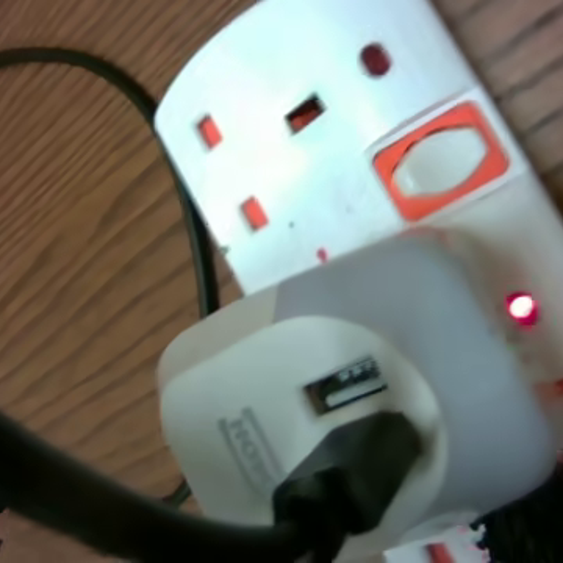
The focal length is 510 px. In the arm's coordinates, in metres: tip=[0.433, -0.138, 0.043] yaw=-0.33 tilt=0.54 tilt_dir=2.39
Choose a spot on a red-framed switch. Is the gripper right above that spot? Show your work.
Red-framed switch: pixel (441, 161)
Where the gripper would land: (250, 465)
Offset right in the picture ≈ 0.025 m
Offset up in the picture ≈ 0.056 m
Picture right, in the arm's axes = (cos(yaw), sin(yaw)) = (cos(-0.33), sin(-0.33)) = (0.946, -0.324)
Picture up, in the arm's axes = (-sin(yaw), cos(yaw)) = (0.324, 0.946)
Move = offset right × picture right + offset up × picture up = 0.025 × (0.946, -0.324) + 0.056 × (0.324, 0.946) = (0.042, 0.045) m
New position = tip + move = (0.433, -0.138) + (0.042, 0.045) = (0.475, -0.093) m
Distance to move = √(0.042² + 0.045²) = 0.062 m
Lined up (within 0.02 m)? 0.062 ≥ 0.02, so no
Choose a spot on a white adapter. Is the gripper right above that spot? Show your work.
White adapter: pixel (351, 376)
Where the gripper would land: (250, 465)
Offset right in the picture ≈ 0.020 m
Offset up in the picture ≈ 0.024 m
Picture right, in the arm's axes = (cos(yaw), sin(yaw)) = (cos(-0.33), sin(-0.33)) = (0.946, -0.324)
Picture up, in the arm's axes = (-sin(yaw), cos(yaw)) = (0.324, 0.946)
Move = offset right × picture right + offset up × picture up = 0.020 × (0.946, -0.324) + 0.024 × (0.324, 0.946) = (0.027, 0.016) m
New position = tip + move = (0.433, -0.138) + (0.027, 0.016) = (0.460, -0.122) m
Distance to move = √(0.027² + 0.016²) = 0.031 m
Lined up (within 0.02 m)? 0.031 ≥ 0.02, so no
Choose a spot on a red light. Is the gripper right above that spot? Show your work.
Red light: pixel (521, 307)
Where the gripper would land: (250, 465)
Offset right in the picture ≈ 0.041 m
Offset up in the picture ≈ 0.030 m
Picture right, in the arm's axes = (cos(yaw), sin(yaw)) = (cos(-0.33), sin(-0.33)) = (0.946, -0.324)
Picture up, in the arm's axes = (-sin(yaw), cos(yaw)) = (0.324, 0.946)
Move = offset right × picture right + offset up × picture up = 0.041 × (0.946, -0.324) + 0.030 × (0.324, 0.946) = (0.049, 0.015) m
New position = tip + move = (0.433, -0.138) + (0.049, 0.015) = (0.482, -0.123) m
Distance to move = √(0.049² + 0.015²) = 0.051 m
Lined up (within 0.02 m)? 0.051 ≥ 0.02, so no
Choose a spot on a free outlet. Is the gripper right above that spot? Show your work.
Free outlet: pixel (280, 149)
Where the gripper would land: (250, 465)
Offset right in the picture ≈ -0.008 m, after correcting for the viewing angle (in raw pixels, the point is right of the landing spot)
Offset up in the picture ≈ 0.058 m
Picture right, in the arm's axes = (cos(yaw), sin(yaw)) = (cos(-0.33), sin(-0.33)) = (0.946, -0.324)
Picture up, in the arm's axes = (-sin(yaw), cos(yaw)) = (0.324, 0.946)
Move = offset right × picture right + offset up × picture up = -0.008 × (0.946, -0.324) + 0.058 × (0.324, 0.946) = (0.011, 0.057) m
New position = tip + move = (0.433, -0.138) + (0.011, 0.057) = (0.444, -0.081) m
Distance to move = √(0.011² + 0.057²) = 0.058 m
Lined up (within 0.02 m)? 0.058 ≥ 0.02, so no
